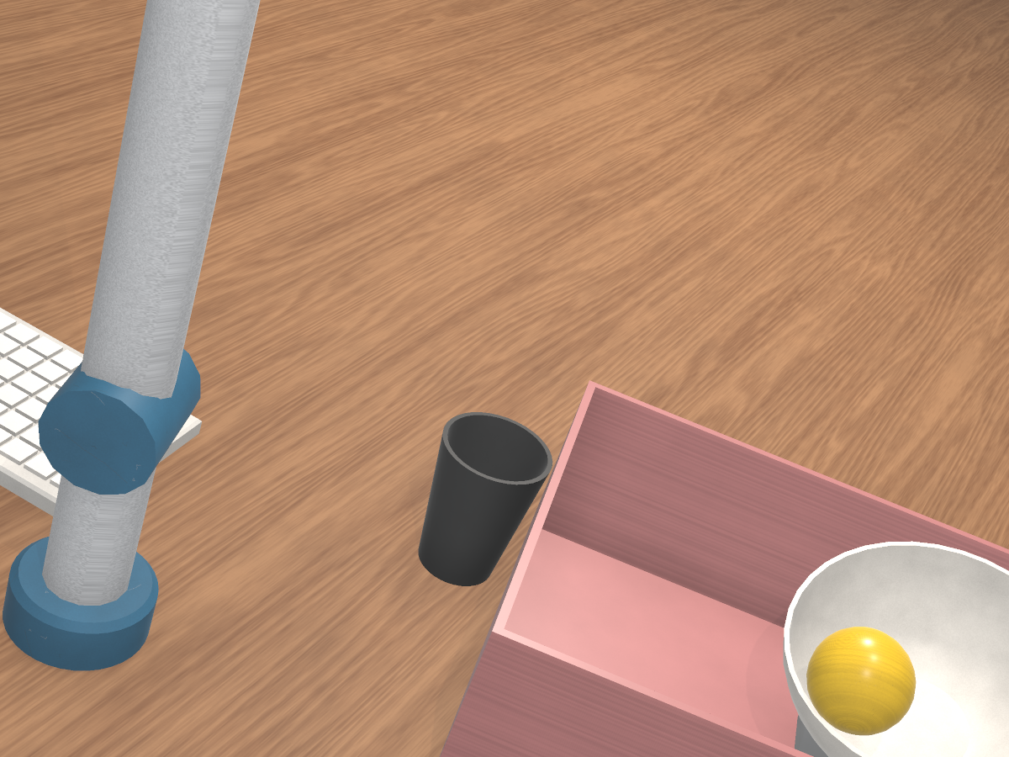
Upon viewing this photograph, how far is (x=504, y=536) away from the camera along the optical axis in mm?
935

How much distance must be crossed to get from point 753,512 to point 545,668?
27.5 centimetres

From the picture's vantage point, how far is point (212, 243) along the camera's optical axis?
3.938 ft

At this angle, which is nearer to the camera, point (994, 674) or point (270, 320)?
point (994, 674)

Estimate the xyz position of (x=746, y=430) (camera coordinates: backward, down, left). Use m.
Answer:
(-1.217, 0.041, -0.191)

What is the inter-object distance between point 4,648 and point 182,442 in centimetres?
21.1

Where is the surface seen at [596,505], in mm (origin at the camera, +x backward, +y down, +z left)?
(-1004, 83, -60)

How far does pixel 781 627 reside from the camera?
101.5 centimetres

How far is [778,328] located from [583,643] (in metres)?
0.525

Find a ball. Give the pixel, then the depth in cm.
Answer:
(861,680), 79.0 cm

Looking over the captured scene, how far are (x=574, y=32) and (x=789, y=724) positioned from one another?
1129mm

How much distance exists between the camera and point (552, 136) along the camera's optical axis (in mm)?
1582

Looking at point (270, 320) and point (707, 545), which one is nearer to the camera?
point (707, 545)

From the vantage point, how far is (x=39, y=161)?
1.223 m

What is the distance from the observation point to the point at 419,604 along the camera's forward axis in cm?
92.9

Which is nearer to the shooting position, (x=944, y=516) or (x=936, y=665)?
(x=936, y=665)

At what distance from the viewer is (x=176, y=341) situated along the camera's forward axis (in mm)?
720

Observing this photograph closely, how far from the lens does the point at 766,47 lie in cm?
205.6
